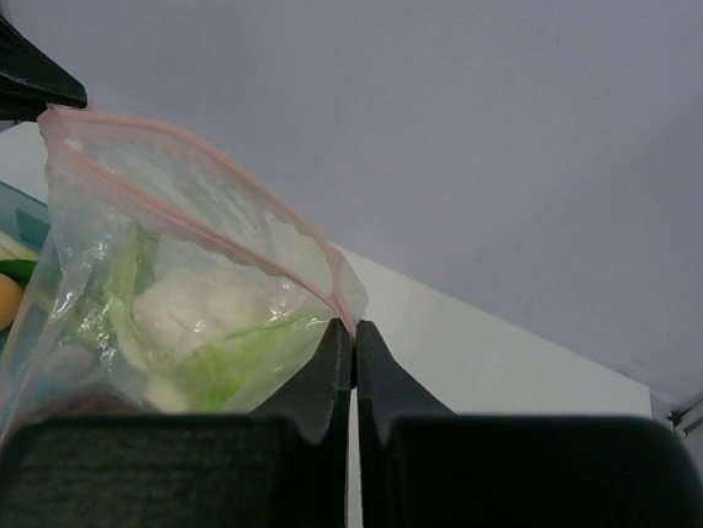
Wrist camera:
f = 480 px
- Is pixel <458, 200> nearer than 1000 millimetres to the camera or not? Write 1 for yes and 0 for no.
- 1
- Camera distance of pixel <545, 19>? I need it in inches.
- around 19.2 inches
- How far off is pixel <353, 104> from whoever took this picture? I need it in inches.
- around 24.5 inches
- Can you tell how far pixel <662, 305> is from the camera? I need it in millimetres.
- around 625 millimetres
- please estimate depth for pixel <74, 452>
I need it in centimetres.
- around 3.3 centimetres
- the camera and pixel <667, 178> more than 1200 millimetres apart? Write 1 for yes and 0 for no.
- 0
